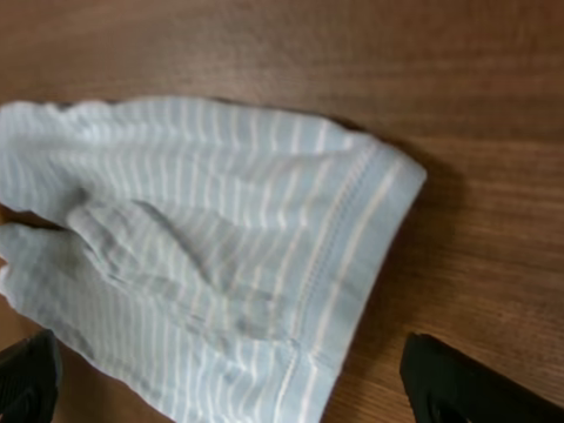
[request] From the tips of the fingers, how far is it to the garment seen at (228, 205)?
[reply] 9.2 cm.
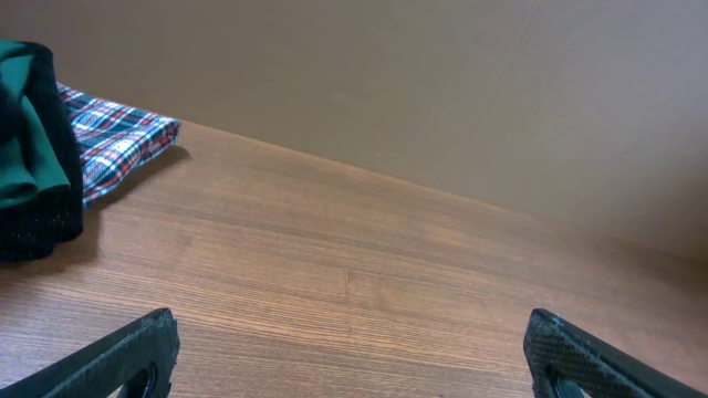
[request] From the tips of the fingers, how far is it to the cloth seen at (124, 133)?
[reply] 42.2 cm.
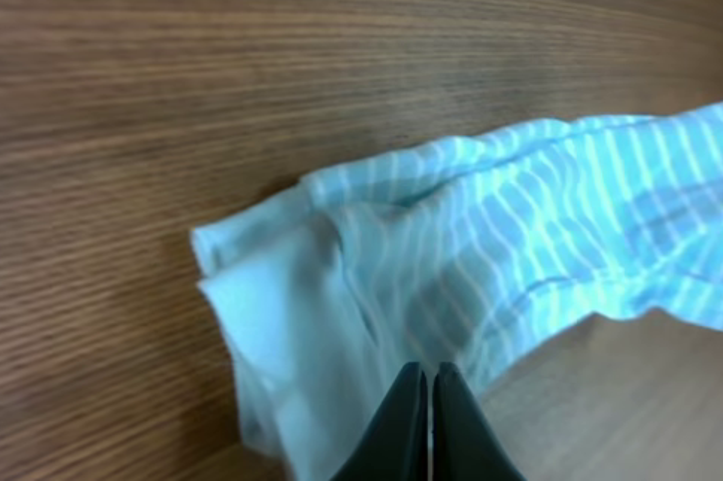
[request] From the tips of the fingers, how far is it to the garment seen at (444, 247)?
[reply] 7.3 cm.
